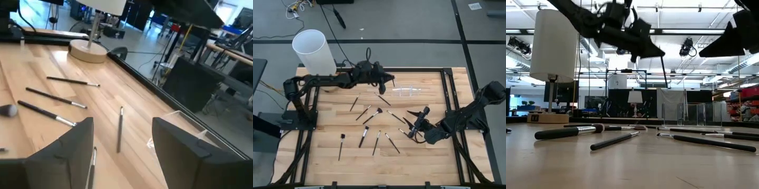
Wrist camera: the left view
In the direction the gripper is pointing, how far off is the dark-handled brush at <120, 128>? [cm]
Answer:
21.5
